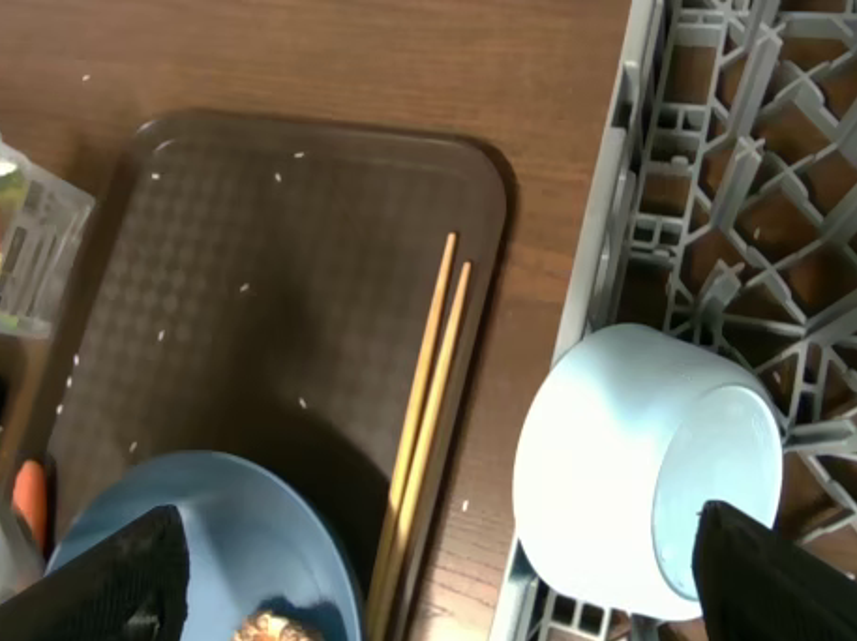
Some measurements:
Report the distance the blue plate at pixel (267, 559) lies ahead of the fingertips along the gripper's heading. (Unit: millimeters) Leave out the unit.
197
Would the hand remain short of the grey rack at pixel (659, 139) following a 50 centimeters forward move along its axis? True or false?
False.
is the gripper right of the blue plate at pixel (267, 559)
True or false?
True.
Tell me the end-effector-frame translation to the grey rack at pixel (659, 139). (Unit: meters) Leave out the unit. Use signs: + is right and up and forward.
(+0.116, +0.030, +0.281)
